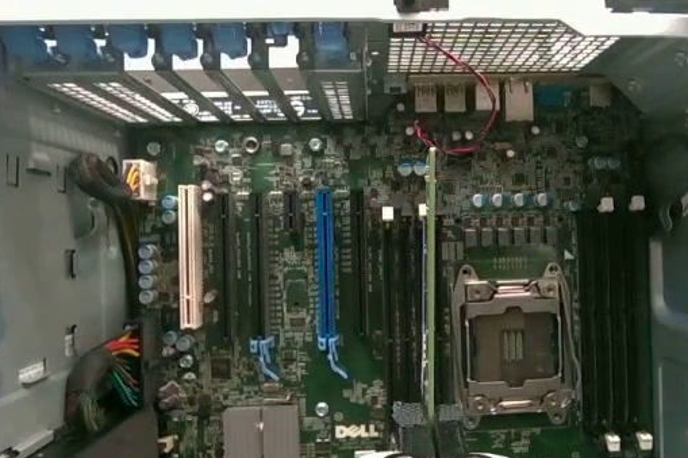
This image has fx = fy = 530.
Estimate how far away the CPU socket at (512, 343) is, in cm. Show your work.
Real size ≈ 8.3 cm
Endpoints: (511, 280), (515, 412)
Size in the image = sqrt((515 - 511)^2 + (412 - 280)^2) = 132 px
Distance = focal length * real size / size in the image = 530 * 8.3 / 132 = 33.3 cm
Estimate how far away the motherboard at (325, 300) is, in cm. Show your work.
Real size ≈ 31.3 cm
Endpoints: (148, 310), (645, 283)
Size in the image = sqrt((645 - 148)^2 + (310 - 283)^2) = 498 px
Distance = focal length * real size / size in the image = 530 * 31.3 / 498 = 33.3 cm
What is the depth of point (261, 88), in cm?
25.6
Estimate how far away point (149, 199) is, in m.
0.317
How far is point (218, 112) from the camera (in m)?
0.302
